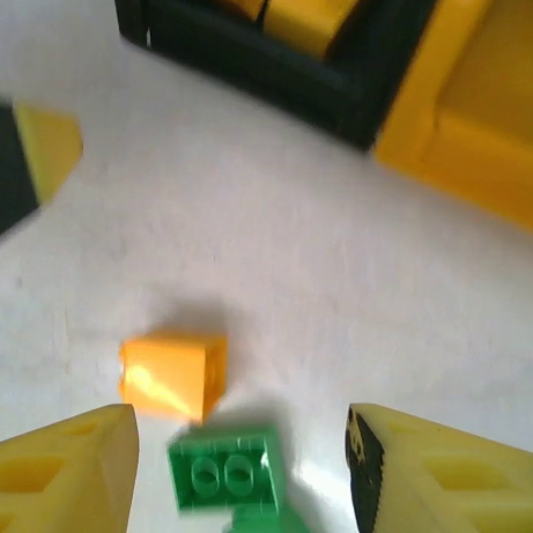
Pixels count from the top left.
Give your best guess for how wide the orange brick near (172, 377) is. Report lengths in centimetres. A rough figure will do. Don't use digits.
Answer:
Five centimetres
